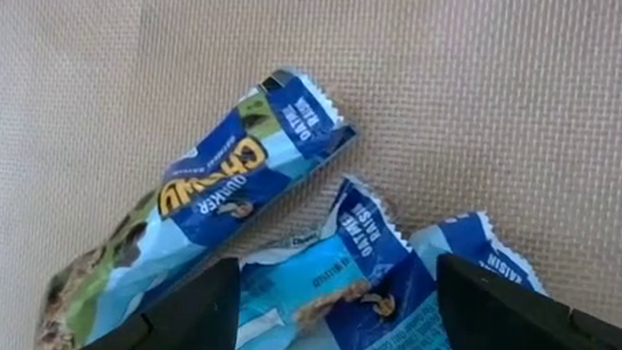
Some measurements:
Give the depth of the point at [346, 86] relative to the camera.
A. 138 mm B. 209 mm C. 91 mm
A
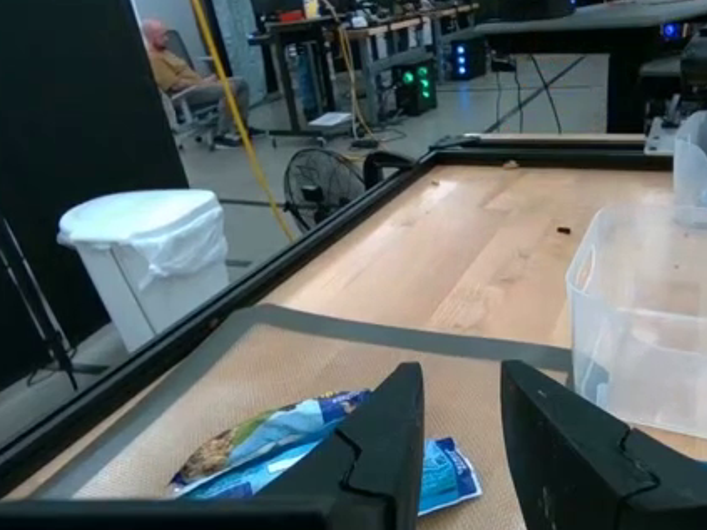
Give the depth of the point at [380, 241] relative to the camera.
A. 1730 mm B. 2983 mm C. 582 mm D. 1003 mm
C
